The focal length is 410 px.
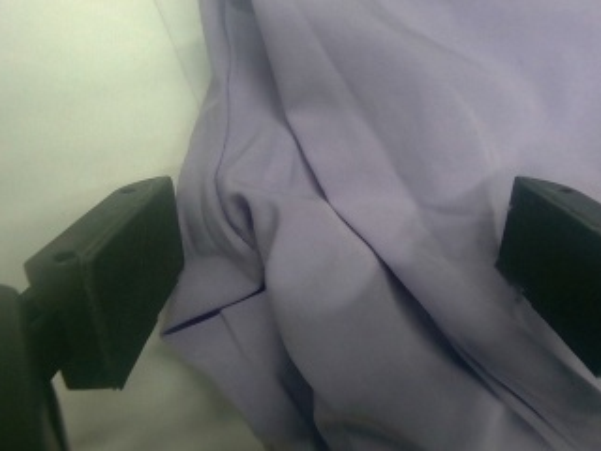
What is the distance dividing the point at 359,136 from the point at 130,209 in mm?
56

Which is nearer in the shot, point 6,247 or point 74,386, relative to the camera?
point 74,386

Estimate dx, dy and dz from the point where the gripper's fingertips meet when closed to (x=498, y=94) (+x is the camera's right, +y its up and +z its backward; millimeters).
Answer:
(45, 32, -3)

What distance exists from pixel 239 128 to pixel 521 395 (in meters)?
0.09

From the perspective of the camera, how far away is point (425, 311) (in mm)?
97

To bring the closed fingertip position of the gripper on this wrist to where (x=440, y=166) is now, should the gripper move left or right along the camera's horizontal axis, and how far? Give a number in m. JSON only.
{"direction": "right", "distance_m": 0.025}

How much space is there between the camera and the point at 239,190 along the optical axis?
0.09 metres

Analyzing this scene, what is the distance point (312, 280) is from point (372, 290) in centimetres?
1.5

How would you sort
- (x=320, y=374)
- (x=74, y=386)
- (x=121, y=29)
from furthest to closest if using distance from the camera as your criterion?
1. (x=121, y=29)
2. (x=320, y=374)
3. (x=74, y=386)

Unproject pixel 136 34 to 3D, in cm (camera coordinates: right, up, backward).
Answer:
(-4.4, 5.1, -11.1)

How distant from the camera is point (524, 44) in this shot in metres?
0.12

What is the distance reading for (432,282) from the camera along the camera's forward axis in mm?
95

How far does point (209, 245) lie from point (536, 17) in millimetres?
114

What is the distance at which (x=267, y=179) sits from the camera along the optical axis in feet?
0.32

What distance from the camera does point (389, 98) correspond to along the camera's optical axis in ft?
0.33

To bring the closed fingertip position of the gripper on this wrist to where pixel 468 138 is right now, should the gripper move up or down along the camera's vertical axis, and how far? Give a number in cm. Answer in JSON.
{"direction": "up", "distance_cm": 1.7}

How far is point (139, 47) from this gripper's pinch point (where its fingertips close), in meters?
0.07

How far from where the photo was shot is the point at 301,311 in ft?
0.30

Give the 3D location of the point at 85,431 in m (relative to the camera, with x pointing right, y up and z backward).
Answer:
(-0.049, -0.047, -0.095)

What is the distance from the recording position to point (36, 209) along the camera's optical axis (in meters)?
0.10

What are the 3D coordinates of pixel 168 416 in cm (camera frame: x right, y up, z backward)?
(-2.9, -4.2, -9.1)

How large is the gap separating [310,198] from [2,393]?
0.220ft

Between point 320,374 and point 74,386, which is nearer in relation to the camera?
point 74,386

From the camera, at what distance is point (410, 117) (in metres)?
0.10

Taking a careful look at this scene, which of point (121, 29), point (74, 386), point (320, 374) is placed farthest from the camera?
point (121, 29)

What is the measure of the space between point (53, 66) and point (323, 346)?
0.10m
